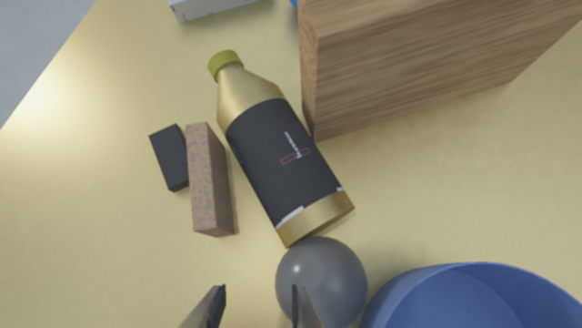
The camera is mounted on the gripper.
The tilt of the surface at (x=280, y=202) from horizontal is 35 deg.
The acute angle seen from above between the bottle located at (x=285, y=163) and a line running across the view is 60 deg.
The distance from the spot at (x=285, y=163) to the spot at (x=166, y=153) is 5 in.
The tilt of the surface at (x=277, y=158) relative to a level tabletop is 7 deg.
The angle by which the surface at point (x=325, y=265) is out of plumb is 67 deg.
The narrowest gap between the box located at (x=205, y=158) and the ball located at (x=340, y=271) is 2 in.
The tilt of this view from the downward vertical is 17 deg.
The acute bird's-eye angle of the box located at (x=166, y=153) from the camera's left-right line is 64 deg.
